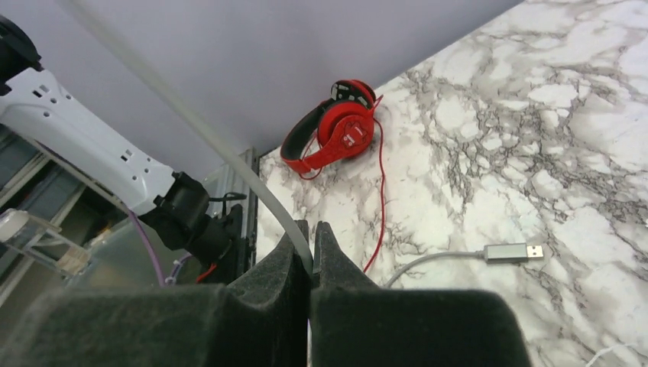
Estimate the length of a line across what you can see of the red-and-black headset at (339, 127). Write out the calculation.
Physical size ≈ 18.3 cm
Endpoints: (298, 172), (373, 91)
Size in pixels = √((373 − 298)² + (172 − 91)²) = 110 px
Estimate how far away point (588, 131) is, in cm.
34.8
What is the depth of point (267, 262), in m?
0.095
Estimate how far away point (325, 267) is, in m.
0.089
